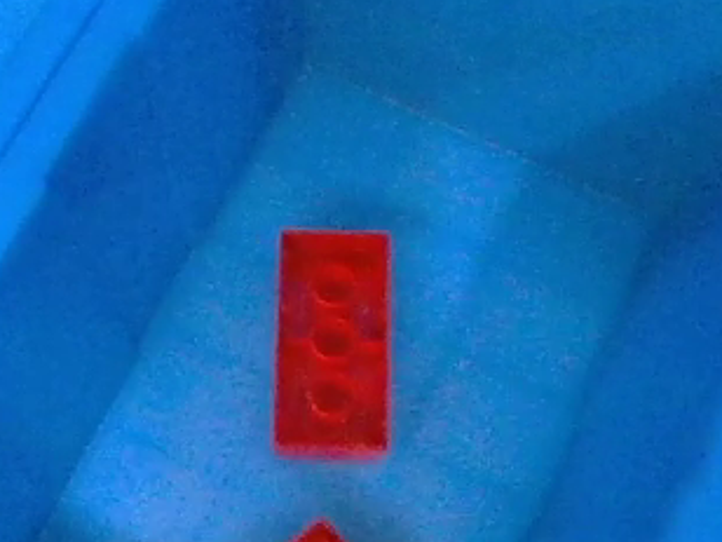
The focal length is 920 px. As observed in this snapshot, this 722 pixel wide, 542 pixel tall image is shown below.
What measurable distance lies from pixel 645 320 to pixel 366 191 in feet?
0.31

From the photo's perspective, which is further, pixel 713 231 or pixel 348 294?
pixel 348 294

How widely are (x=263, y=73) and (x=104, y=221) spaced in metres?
0.09

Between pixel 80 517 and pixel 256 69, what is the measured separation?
13.9 cm

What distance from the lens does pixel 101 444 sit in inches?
10.41

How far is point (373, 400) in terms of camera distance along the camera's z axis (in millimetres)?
254

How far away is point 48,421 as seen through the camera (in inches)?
8.83

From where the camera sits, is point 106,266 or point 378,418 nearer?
point 106,266

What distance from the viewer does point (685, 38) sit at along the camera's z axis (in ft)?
0.77

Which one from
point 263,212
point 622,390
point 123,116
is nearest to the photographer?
point 123,116

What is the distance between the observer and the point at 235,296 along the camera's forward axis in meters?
0.28

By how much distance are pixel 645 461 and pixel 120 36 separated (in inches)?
5.46

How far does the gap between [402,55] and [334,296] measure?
78mm

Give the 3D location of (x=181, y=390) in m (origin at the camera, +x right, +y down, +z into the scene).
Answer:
(-0.054, 0.036, 0.272)

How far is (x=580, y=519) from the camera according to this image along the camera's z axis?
221mm

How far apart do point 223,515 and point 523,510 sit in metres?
0.09

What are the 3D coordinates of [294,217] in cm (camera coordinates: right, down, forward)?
(-2.2, -1.7, 29.6)

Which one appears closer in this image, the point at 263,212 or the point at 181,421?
the point at 181,421

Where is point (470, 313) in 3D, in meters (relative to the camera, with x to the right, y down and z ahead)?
(0.033, 0.014, 0.289)

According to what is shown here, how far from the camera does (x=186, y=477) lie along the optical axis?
26.3 cm

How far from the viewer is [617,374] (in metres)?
0.26

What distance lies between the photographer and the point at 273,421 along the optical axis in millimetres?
271

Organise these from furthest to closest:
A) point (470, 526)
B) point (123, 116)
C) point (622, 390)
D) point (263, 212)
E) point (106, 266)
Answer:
point (263, 212), point (470, 526), point (622, 390), point (106, 266), point (123, 116)
